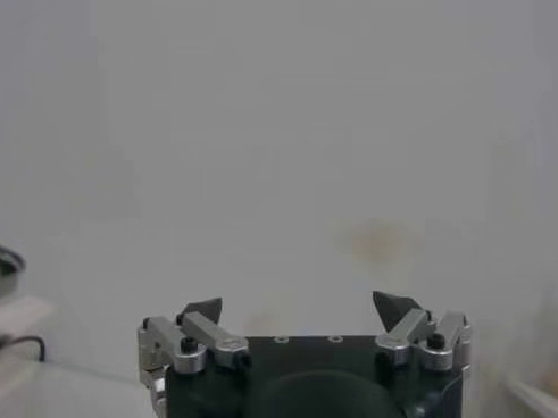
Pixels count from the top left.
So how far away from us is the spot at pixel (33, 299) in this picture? 37.9 cm.
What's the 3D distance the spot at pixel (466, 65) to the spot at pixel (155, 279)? 63.2 cm.
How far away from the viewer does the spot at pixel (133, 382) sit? 62.5 cm.
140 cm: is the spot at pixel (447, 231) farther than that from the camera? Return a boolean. False
